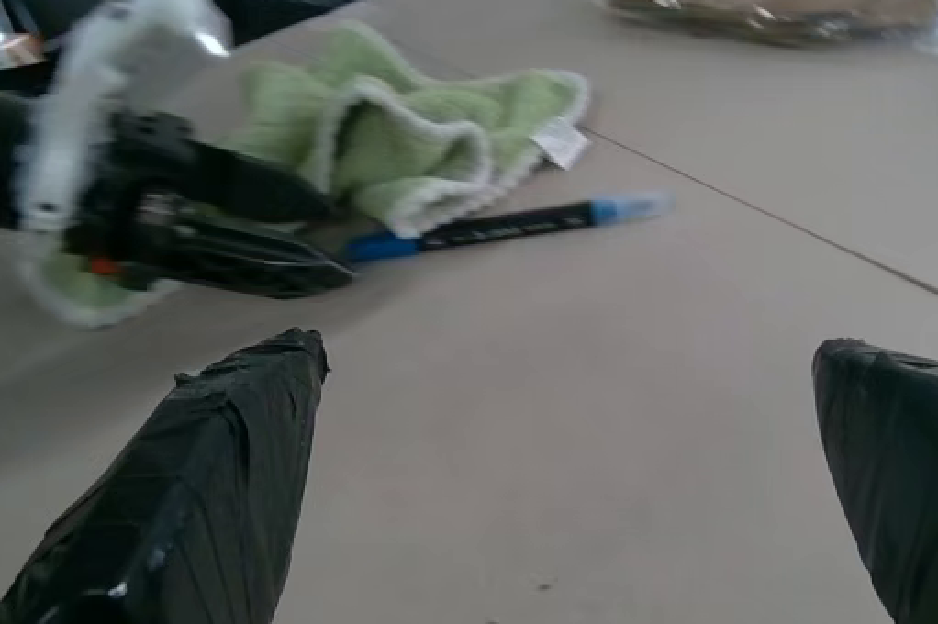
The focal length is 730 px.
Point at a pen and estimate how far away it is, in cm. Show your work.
Position in the image: (599, 211)
Opposite edges: (345, 252), (670, 201)
Apparent size = √((670 - 345)² + (252 - 201)²) = 329 px
Actual size ≈ 14.6 cm
Distance from the camera = focal length × actual size / apparent size = 730 × 14.6 / 329 = 32.4 cm
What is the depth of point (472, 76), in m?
0.459
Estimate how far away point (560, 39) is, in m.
0.477
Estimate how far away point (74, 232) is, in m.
0.253
